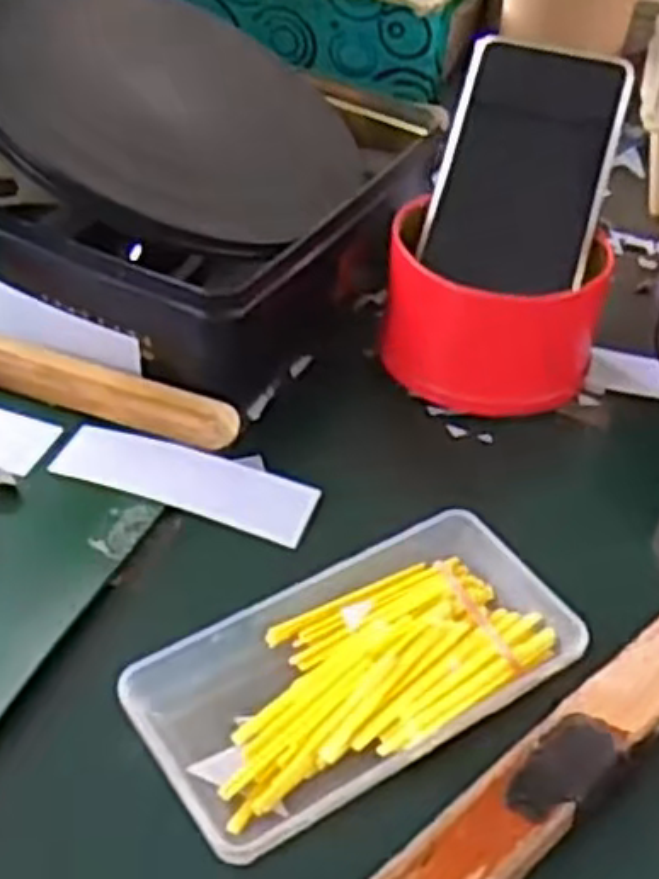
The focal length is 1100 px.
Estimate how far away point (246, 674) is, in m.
0.378
